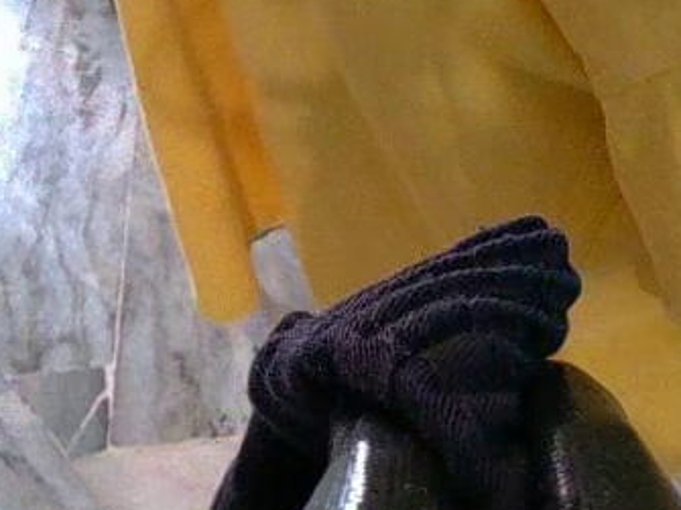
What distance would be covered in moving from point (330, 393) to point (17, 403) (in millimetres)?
829

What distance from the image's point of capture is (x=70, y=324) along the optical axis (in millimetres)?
881

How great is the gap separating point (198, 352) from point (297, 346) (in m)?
0.783

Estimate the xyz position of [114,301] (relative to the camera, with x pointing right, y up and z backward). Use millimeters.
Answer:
(-239, -52, -894)

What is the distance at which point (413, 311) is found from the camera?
0.261 feet

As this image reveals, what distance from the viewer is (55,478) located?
2.569 feet

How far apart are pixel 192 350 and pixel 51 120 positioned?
0.386 meters

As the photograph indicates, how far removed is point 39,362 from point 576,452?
0.863 m

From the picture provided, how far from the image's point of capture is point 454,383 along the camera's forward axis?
0.072 meters

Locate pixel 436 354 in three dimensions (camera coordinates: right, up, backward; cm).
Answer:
(0.9, -0.9, -7.4)

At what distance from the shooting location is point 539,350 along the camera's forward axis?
8.1cm

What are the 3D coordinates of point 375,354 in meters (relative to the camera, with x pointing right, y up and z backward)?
(0.003, -0.009, -0.075)

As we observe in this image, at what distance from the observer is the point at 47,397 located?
0.833 m

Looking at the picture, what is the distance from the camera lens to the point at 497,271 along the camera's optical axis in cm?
8.4

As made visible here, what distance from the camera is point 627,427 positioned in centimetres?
6.9

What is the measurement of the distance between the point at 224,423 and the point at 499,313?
75.1 centimetres

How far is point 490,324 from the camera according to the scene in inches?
3.09
